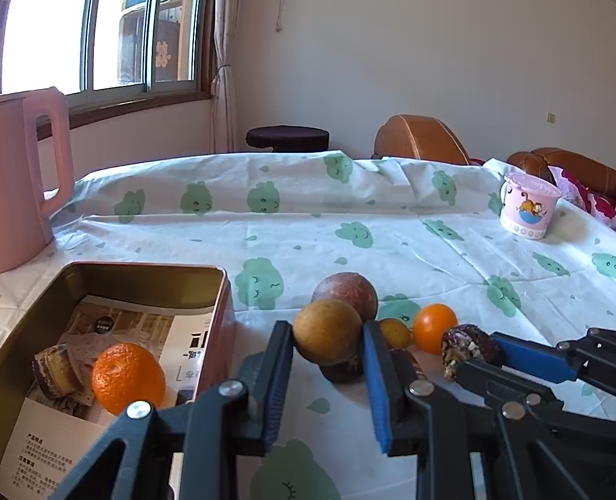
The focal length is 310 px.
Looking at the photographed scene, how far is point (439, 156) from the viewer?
1.236m

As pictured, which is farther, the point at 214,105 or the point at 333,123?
the point at 333,123

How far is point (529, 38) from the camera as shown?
5.394 ft

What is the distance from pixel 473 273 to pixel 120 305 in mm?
344

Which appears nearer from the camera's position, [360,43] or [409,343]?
[409,343]

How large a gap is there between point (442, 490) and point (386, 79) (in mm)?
2582

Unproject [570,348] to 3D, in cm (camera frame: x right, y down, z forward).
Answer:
(13.5, 5.1, 11.0)

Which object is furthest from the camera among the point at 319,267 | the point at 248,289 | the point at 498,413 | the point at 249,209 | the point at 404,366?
the point at 249,209

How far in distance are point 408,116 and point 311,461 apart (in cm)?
166.0

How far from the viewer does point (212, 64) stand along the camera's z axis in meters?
1.945

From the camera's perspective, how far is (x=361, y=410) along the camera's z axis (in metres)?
0.163

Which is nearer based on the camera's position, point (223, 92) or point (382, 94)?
point (223, 92)

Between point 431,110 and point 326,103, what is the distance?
86.9 cm

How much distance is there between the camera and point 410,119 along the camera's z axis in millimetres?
1419

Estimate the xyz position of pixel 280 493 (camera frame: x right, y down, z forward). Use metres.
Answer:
(-0.016, 0.120, 0.116)

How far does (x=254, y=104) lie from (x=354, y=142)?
2.965 ft

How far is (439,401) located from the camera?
0.069 metres

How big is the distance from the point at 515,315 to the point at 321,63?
2460 mm

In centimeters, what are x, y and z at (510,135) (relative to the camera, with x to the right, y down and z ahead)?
(175.0, -101.7, 212.4)

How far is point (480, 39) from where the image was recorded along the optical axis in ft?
5.847

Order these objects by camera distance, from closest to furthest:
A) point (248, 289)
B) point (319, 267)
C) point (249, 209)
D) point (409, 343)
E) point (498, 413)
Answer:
point (498, 413) < point (409, 343) < point (248, 289) < point (319, 267) < point (249, 209)

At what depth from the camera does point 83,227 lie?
333mm

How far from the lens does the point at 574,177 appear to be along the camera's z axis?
1.669 meters
